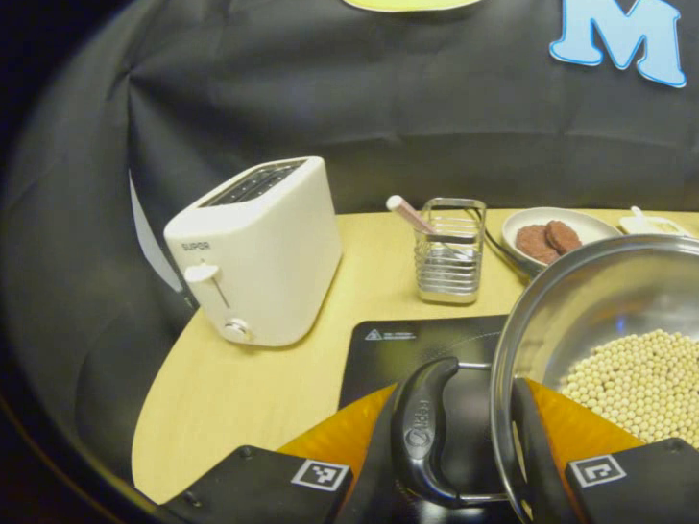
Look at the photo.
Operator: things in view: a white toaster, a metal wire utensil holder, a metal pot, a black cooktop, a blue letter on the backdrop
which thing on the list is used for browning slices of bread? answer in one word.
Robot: toaster
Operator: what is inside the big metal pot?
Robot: lots of pale round beans
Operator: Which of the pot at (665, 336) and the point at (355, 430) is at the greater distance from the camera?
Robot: The pot at (665, 336) sits farther back.
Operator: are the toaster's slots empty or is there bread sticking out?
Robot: the toaster's slots look empty, with no bread sticking out.
